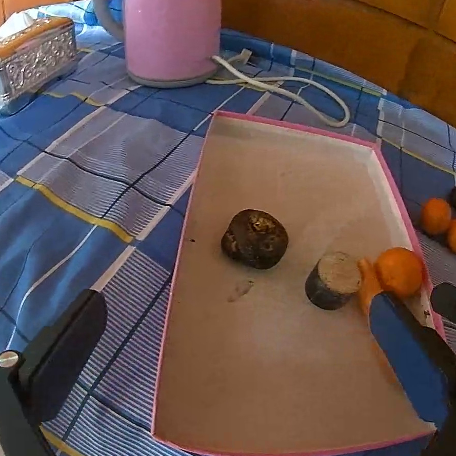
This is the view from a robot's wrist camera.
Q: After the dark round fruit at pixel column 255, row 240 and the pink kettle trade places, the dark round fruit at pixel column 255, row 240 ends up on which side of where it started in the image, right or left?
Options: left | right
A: left
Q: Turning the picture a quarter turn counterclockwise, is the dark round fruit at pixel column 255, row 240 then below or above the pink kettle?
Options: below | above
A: above
